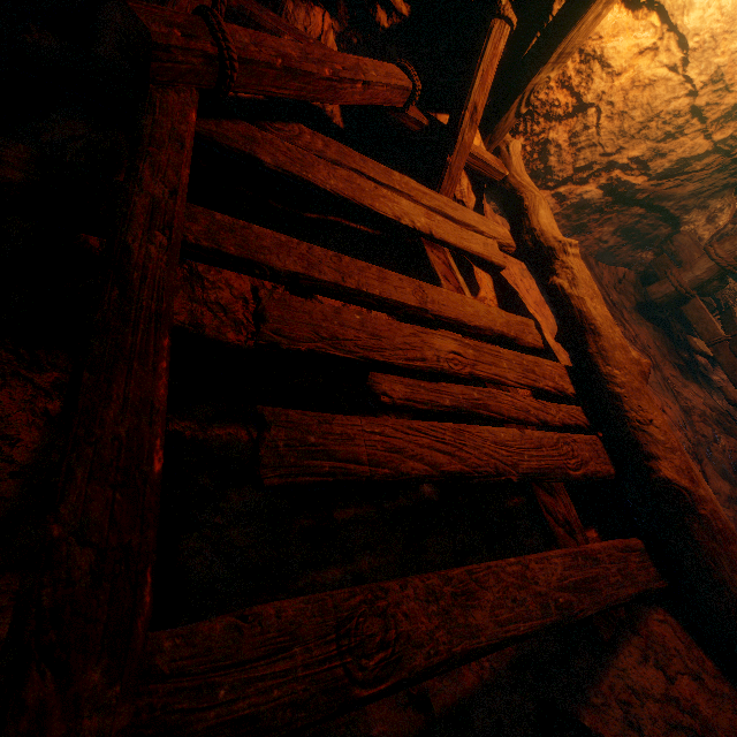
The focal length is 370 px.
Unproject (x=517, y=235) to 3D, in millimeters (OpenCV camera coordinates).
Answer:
(1199, -1069, 2963)

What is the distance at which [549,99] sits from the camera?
325cm

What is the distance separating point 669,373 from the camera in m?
4.87

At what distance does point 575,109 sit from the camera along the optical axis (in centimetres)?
343

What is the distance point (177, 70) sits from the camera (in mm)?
1319

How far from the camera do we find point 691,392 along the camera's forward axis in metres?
4.82

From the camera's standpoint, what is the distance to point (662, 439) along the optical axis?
1985 mm

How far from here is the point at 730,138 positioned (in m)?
3.75

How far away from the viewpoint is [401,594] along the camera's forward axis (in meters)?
1.07

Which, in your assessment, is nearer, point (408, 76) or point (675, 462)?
point (675, 462)

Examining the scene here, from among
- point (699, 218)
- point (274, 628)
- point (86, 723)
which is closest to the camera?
point (86, 723)

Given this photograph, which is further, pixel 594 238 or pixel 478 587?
pixel 594 238

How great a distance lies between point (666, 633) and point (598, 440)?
0.92m

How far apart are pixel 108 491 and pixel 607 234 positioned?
6023mm

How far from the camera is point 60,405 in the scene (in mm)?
1256

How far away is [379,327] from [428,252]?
0.96m

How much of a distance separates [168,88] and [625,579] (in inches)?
107

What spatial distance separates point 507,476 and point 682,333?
6473 millimetres

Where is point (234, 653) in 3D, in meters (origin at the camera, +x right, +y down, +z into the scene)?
(-0.29, 0.63, 0.81)

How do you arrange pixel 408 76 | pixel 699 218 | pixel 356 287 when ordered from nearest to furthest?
1. pixel 356 287
2. pixel 408 76
3. pixel 699 218

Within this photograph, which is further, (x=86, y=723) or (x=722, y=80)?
(x=722, y=80)

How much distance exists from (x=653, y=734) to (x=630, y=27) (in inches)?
177

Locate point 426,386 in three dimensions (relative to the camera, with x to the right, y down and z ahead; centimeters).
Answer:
(25, 8, 160)
